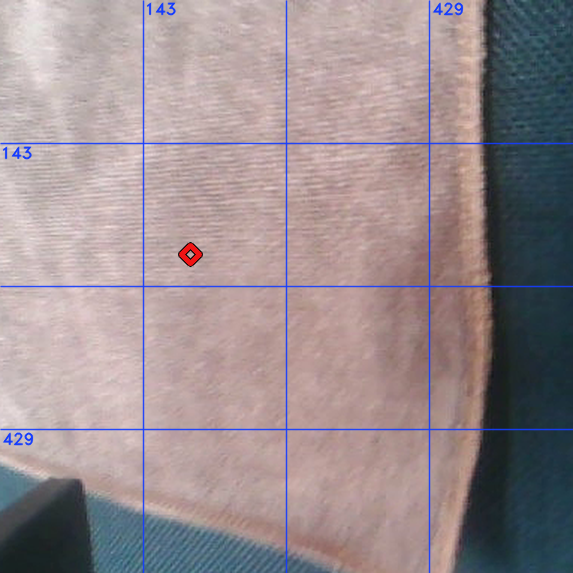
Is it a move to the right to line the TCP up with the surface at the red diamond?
Nope

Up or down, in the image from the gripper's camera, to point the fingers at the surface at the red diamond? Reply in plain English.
For pointing at the surface at the red diamond, the required shift in the wrist image is up.

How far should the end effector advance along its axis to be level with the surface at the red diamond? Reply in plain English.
The approach depth from the fingertips to the surface at the red diamond is about 0.089 metres.

